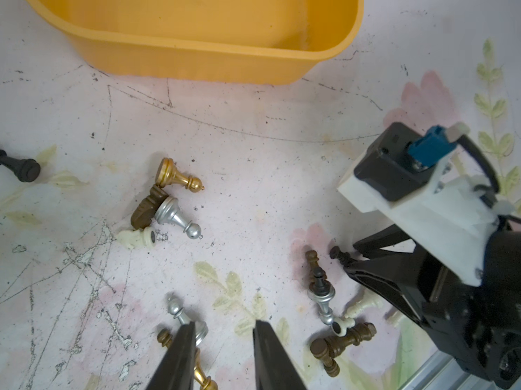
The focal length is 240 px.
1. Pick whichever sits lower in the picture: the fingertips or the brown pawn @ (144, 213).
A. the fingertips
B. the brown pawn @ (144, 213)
A
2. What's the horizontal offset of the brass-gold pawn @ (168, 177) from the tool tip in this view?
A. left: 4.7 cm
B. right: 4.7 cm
A
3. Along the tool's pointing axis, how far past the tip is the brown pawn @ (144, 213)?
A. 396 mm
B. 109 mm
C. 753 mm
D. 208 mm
B
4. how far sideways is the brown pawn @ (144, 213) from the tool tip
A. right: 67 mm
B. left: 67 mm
B
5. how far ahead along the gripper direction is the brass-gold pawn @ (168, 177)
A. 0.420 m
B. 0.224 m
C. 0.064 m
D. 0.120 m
D
